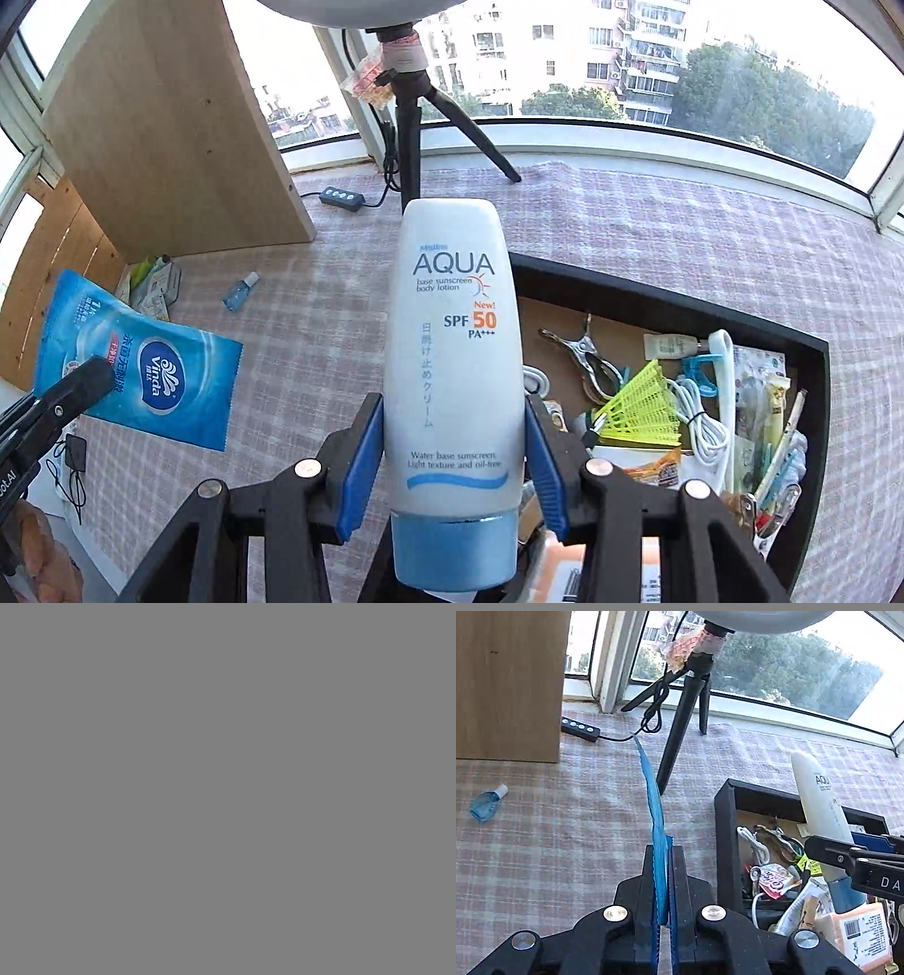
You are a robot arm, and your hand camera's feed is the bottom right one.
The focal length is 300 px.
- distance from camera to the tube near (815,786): 8.8 in
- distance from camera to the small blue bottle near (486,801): 11.6 in
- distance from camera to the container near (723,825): 14.6 in
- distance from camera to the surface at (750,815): 16.7 in
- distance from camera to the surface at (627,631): 13.4 in
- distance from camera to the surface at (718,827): 15.2 in
